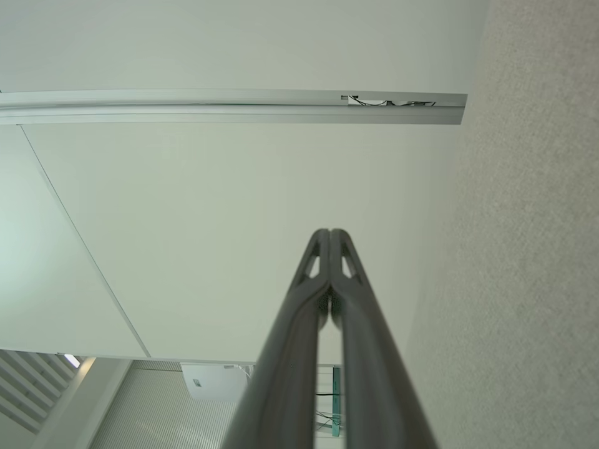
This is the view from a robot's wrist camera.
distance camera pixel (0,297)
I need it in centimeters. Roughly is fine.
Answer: 116
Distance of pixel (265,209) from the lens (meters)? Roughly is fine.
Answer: 0.82
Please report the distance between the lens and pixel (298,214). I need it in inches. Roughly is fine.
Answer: 32
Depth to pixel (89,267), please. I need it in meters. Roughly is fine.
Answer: 1.02
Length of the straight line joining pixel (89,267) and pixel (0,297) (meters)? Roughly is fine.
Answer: 0.44
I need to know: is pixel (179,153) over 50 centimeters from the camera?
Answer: Yep.
